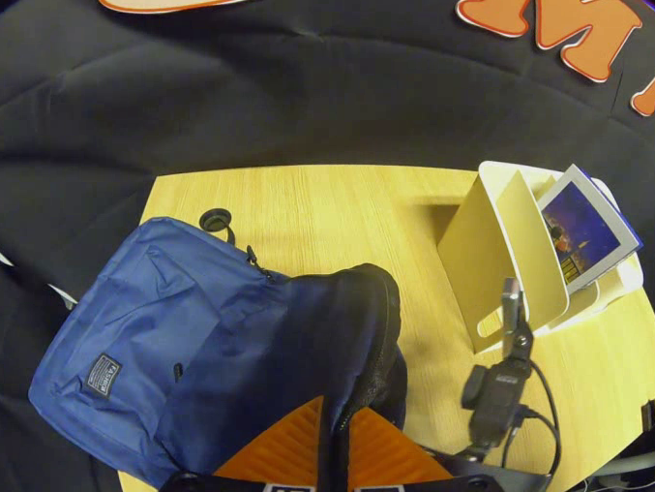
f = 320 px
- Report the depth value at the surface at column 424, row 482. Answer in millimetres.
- 60 mm
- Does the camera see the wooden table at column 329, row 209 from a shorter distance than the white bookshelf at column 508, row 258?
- No
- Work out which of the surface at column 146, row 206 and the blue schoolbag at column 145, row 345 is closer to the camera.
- The blue schoolbag at column 145, row 345
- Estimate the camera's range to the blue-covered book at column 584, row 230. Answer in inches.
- 13.2 in
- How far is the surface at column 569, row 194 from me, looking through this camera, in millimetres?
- 357 mm
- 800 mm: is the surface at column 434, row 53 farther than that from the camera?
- No
